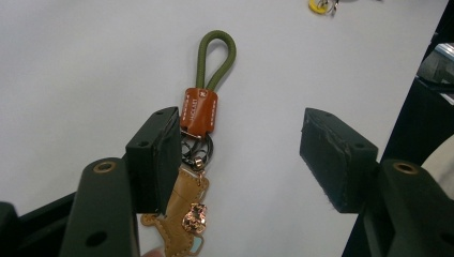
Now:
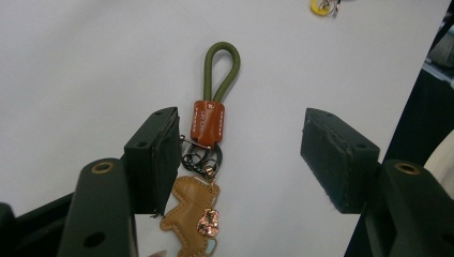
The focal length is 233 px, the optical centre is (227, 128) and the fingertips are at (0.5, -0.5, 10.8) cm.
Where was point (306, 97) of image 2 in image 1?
[304, 92]
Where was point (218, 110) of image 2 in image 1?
[211, 99]
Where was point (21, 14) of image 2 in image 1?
out of view
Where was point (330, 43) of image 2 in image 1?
[328, 41]
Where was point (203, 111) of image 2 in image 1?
[195, 99]
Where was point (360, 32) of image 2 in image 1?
[358, 32]
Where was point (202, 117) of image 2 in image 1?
[193, 105]
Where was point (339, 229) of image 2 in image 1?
[336, 229]
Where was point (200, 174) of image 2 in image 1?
[189, 165]
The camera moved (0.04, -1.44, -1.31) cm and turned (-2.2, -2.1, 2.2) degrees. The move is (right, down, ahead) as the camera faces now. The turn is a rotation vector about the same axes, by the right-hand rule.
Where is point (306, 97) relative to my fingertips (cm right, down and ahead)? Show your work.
Same point in image 1: (304, 92)
Lens distortion: small
Without the rotation = (304, 92) rotated by (2.2, 2.1, -2.2) degrees = (313, 79)
Shift in y = 79 - 97 = -18 px
Pixels from centre = 79 - 128 = -49 px
Depth = (focal length * move down - pixels from centre * move ahead) / shift = (233 * (-1.44) - (-49) * (-1.31)) / (-18) = (-335.52 - 64.19) / (-18) = -399.71 / (-18) = 22.2 cm
Right of the camera = (x - centre x) * depth / focal length = (306 - 227) * 22.2 / 233 = 7.5 cm
Down from the camera = (y - centre y) * depth / focal length = (97 - 128) * 22.2 / 233 = -3.0 cm
Offset = (right, down, depth) - fingertips = (7.5, -3.0, 22.2) - (0.5, -0.5, 10.8) = (7.0, -2.5, 11.4) cm
Between the fingers? no
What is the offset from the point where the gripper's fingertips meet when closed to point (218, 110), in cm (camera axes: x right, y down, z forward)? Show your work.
Same point in image 1: (211, 99)
Lens distortion: small
Without the rotation = (211, 99) rotated by (2.2, 2.1, -2.2) degrees = (218, 90)
Shift in y = 90 - 110 = -20 px
Pixels from centre = 90 - 128 = -38 px
Depth = (focal length * move down - pixels from centre * move ahead) / shift = (233 * (-1.44) - (-38) * (-1.31)) / (-20) = (-335.52 - 49.78) / (-20) = -385.3 / (-20) = 19.3 cm
Right of the camera = (x - centre x) * depth / focal length = (218 - 227) * 19.3 / 233 = -0.7 cm
Down from the camera = (y - centre y) * depth / focal length = (110 - 128) * 19.3 / 233 = -1.5 cm
Offset = (right, down, depth) - fingertips = (-0.7, -1.5, 19.3) - (0.5, -0.5, 10.8) = (-1.2, -1.0, 8.5) cm
Between the fingers? no
